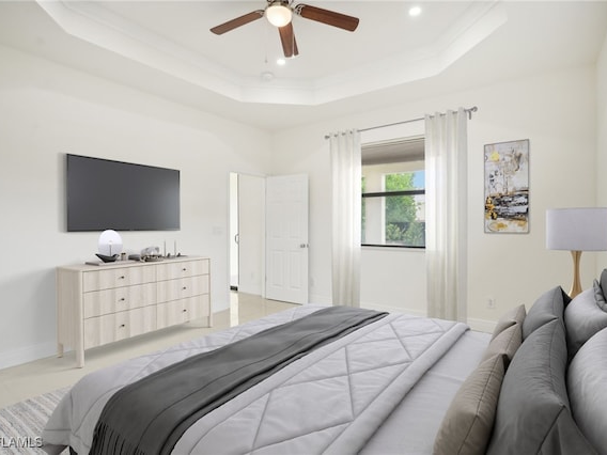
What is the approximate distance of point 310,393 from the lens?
4.16ft

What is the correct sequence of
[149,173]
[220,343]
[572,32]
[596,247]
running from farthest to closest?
[149,173] → [572,32] → [596,247] → [220,343]

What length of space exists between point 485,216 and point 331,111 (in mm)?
2335

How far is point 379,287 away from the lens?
4795mm

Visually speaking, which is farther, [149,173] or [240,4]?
[149,173]

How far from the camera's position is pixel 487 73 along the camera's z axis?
3531 millimetres

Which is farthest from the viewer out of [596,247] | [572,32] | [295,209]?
[295,209]

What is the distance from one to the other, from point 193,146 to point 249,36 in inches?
68.0

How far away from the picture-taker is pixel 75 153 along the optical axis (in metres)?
3.54

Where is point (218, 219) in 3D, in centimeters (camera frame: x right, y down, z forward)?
(-116, -11, 493)

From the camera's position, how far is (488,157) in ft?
12.6

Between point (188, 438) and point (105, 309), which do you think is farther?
point (105, 309)

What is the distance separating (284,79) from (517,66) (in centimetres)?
250

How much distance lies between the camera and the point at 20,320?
320 cm

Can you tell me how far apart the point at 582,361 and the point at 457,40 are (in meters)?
3.12

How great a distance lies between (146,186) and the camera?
4.10 meters

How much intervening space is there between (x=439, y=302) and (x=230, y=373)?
318 cm

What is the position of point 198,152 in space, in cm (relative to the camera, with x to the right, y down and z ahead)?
(-137, -98, 469)

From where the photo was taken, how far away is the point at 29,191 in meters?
3.24

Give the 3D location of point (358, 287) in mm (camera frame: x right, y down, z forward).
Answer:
(725, 791, 4681)

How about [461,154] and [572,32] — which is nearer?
[572,32]

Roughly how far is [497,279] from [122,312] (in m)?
3.82

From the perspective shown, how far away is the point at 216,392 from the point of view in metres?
1.27
